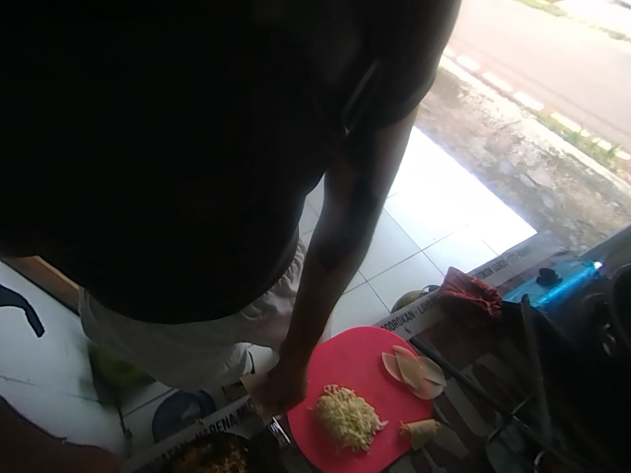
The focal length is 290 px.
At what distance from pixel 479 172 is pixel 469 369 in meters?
2.173

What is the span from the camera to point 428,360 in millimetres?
637

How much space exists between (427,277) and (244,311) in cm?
144.6

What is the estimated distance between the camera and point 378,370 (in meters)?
0.616

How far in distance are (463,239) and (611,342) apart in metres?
1.323

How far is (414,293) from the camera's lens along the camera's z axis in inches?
50.22

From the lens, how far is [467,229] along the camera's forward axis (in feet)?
6.350

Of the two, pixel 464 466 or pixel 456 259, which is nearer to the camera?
pixel 464 466

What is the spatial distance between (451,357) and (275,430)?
396 millimetres

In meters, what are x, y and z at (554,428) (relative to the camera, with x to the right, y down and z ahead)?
(0.461, 0.370, 0.566)

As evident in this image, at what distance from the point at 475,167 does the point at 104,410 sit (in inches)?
108.90

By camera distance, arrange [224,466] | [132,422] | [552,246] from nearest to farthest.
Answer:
[224,466] < [552,246] < [132,422]

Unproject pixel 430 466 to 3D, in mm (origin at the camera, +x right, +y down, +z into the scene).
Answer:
(204, 409, 522)

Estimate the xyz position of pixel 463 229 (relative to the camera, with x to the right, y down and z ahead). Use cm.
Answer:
(97.2, -4.4, 193.0)

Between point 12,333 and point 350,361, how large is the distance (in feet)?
2.786

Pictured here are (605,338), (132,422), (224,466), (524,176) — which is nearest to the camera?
(224,466)

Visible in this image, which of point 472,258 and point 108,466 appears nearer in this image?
point 108,466

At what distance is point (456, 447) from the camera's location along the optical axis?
0.543 m

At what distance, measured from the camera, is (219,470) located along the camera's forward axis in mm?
489

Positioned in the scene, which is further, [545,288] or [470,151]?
[470,151]

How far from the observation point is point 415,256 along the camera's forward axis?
176.9cm

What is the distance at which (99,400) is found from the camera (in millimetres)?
1013

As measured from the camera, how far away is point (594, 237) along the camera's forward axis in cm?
206.9
